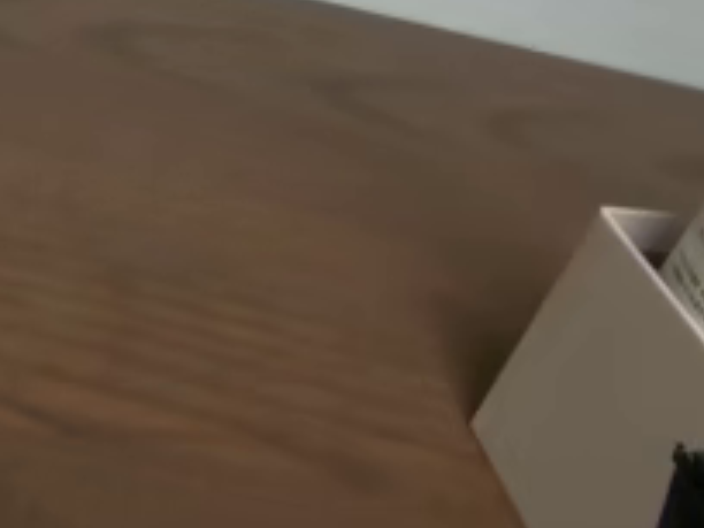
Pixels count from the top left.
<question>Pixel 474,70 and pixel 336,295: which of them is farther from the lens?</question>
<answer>Pixel 474,70</answer>
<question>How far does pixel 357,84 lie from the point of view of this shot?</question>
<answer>~56.3 cm</answer>
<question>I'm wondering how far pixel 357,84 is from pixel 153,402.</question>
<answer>~26.3 cm</answer>
